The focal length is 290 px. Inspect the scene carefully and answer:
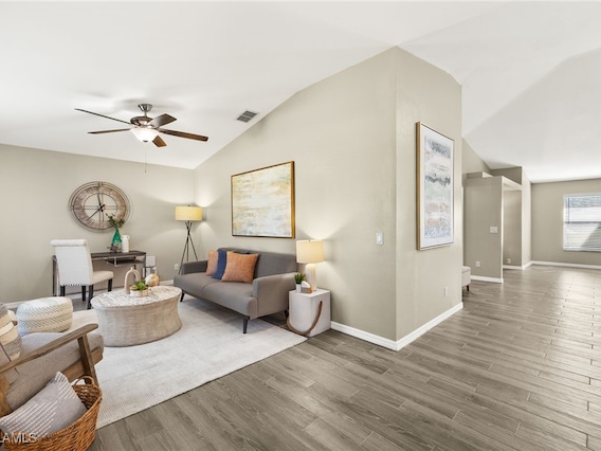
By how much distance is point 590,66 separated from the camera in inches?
163

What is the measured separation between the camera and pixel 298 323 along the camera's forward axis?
3.59 metres

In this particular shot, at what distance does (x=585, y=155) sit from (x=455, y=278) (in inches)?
208

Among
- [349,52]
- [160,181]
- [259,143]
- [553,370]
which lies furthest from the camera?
[160,181]

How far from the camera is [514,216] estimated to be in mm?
8144

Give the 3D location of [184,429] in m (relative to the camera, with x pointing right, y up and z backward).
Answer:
(-0.76, -1.34, -1.95)

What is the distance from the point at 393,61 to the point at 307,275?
8.80ft

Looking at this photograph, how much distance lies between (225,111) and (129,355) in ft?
11.2

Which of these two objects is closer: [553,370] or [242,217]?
[553,370]

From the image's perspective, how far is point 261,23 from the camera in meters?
2.67

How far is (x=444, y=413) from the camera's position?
2065 millimetres

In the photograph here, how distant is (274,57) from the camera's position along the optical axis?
3226 mm

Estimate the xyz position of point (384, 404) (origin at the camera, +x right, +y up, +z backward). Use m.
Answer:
(0.62, -1.32, -2.17)

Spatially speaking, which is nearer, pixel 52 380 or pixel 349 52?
pixel 52 380

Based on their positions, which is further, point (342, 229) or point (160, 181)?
point (160, 181)

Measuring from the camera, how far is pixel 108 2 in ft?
7.38

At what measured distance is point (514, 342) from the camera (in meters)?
3.23

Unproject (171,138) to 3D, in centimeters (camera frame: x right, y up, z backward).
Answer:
(-228, 155, -524)

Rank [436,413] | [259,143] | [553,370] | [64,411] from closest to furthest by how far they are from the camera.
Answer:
1. [64,411]
2. [436,413]
3. [553,370]
4. [259,143]

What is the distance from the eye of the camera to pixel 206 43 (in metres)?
2.86

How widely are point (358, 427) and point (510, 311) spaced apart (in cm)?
361

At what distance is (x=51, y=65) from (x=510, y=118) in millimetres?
7218

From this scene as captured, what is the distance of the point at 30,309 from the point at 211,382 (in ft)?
8.72
